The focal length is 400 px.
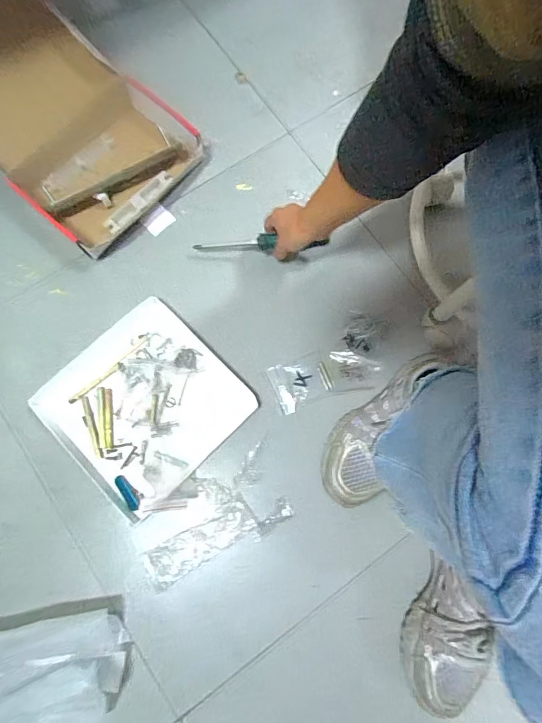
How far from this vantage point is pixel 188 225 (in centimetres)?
62.2

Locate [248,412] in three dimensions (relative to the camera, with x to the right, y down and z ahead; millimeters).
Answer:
(-31, 71, 554)

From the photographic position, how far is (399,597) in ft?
1.714

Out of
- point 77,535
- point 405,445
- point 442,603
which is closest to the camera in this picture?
point 405,445

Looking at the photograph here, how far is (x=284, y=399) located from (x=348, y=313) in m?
0.158

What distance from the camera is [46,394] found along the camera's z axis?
0.548 metres

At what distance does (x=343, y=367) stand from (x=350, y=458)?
131mm

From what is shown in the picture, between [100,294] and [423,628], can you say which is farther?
[100,294]

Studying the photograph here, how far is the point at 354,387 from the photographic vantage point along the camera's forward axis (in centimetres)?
56.9

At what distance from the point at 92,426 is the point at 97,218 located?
315mm

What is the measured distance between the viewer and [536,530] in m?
0.165

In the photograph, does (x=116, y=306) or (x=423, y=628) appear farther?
(x=116, y=306)

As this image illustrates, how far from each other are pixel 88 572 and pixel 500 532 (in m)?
0.516

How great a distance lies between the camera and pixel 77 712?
46.9cm

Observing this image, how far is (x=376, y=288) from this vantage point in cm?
60.0

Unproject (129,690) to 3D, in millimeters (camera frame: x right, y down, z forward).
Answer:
(-170, 396, 483)

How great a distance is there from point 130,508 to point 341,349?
0.356 meters

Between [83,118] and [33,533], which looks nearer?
[33,533]

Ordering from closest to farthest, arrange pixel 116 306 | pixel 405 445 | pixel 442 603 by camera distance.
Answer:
pixel 405 445, pixel 442 603, pixel 116 306

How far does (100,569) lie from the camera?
518 mm

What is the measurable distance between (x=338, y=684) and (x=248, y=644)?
0.430 ft

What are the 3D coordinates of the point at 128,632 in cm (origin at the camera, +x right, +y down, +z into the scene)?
(-17.7, 33.6, 50.0)

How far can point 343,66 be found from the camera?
0.683 metres
